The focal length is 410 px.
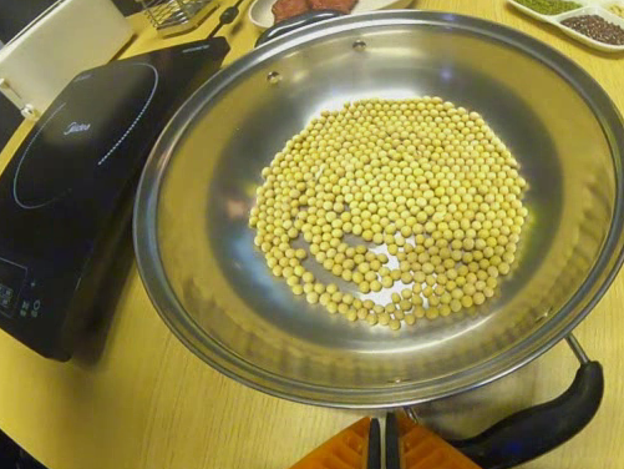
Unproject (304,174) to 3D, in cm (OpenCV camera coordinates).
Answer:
(-0.5, -4.3, 24.9)

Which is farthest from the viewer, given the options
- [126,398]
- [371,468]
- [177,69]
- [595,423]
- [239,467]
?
[177,69]

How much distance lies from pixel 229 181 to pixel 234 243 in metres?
0.05

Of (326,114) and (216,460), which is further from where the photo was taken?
(326,114)

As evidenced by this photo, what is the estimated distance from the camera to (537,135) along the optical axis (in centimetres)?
19.6

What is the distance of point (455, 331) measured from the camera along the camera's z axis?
177 millimetres

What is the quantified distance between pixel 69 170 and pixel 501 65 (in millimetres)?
345

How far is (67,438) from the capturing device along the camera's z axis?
0.24 meters

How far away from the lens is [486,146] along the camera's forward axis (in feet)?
0.72

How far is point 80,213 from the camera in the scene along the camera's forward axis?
0.874 ft

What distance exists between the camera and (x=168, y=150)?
0.725ft

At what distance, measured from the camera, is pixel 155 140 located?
289mm

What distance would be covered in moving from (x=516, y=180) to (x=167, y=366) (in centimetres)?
25.4

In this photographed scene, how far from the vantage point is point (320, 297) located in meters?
0.21

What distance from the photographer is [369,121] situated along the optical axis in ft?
0.83

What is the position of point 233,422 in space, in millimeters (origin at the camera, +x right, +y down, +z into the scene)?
(-50, 122, 208)

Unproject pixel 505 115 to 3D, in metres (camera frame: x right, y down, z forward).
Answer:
(0.115, -0.085, 0.214)

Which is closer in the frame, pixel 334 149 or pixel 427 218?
pixel 427 218

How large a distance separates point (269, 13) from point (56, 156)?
324 mm

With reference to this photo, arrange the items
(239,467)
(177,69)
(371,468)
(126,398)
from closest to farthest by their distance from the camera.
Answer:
(371,468) → (239,467) → (126,398) → (177,69)

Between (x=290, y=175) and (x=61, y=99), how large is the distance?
369 mm

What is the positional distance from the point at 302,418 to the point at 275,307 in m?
0.07

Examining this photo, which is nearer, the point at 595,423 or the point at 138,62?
the point at 595,423
